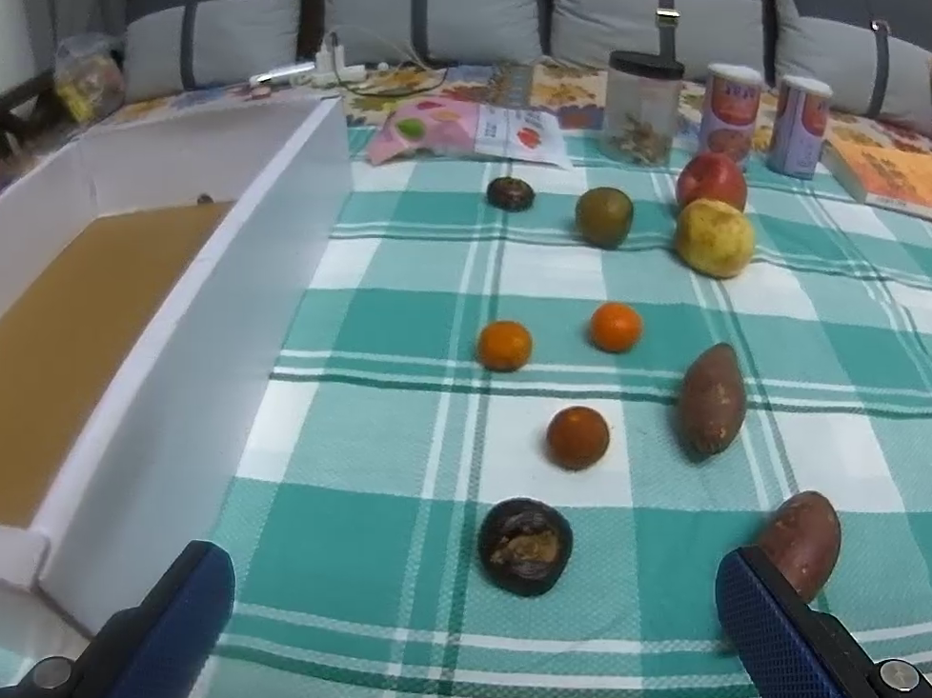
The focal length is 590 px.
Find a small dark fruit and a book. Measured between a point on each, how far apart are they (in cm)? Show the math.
Small dark fruit: pixel (523, 539), depth ≈ 24.0 cm
Book: pixel (888, 178), depth ≈ 56.7 cm
Gap across the image ≈ 59.3 cm
Depth gap = 56.7 − 24.0 = 32.7 cm
Straight-line distance = √(gap across the image² + depth gap²) = √(59.3² + 32.7²) = 67.7 cm
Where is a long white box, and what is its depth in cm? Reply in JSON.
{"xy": [142, 483], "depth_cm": 20.2}
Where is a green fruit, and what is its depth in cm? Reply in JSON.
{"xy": [602, 216], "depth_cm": 44.0}
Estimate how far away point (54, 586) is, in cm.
14.1
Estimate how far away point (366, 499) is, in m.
0.284
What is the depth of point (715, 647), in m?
0.217
